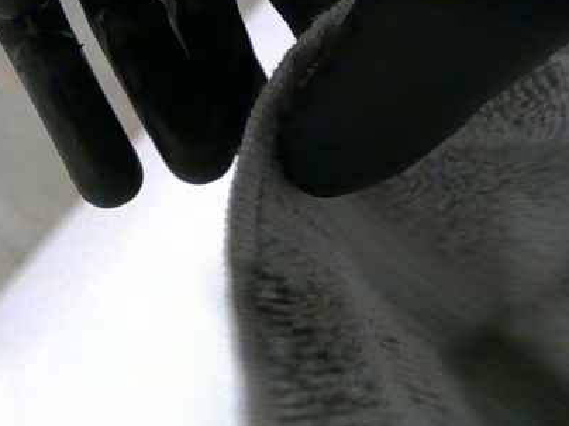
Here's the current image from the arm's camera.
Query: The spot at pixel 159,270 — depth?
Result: From the lens, the spot at pixel 159,270 is about 16.6 inches away.
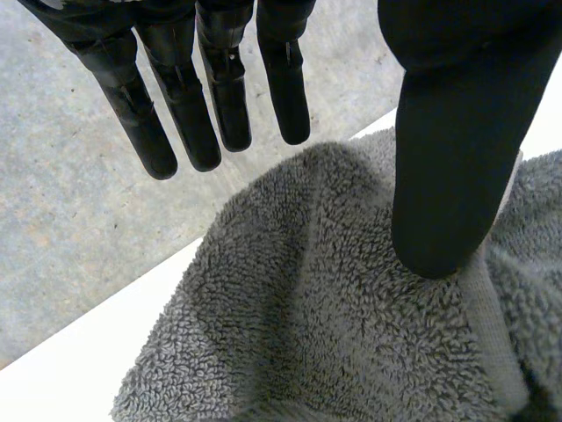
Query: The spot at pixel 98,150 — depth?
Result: From the lens, the spot at pixel 98,150 is about 22.4 inches away.
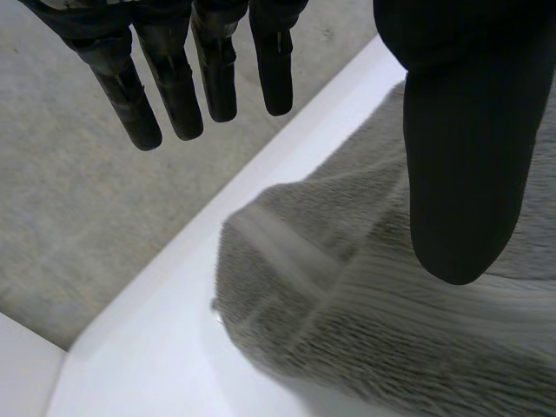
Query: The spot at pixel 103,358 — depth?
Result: From the lens, the spot at pixel 103,358 is about 17.4 inches away.
